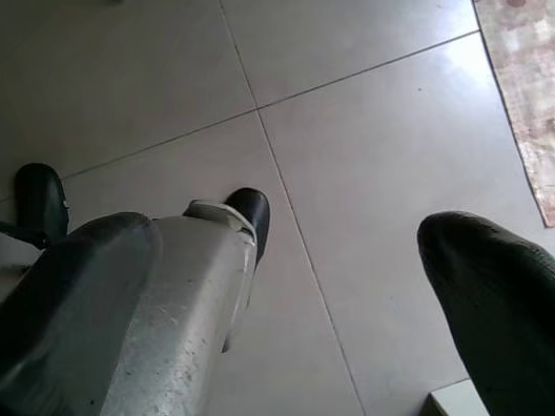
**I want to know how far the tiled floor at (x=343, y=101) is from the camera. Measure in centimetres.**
The depth is 63.6cm.

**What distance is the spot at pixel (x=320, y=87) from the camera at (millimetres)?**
The spot at pixel (x=320, y=87) sits about 633mm away.

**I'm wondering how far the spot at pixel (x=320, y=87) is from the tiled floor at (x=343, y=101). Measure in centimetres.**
Best guess: 4.0cm.

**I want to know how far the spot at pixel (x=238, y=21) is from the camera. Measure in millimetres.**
About 618mm from the camera.

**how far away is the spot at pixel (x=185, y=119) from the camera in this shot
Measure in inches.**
Somewhere near 24.9in.

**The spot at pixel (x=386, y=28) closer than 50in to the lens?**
Yes

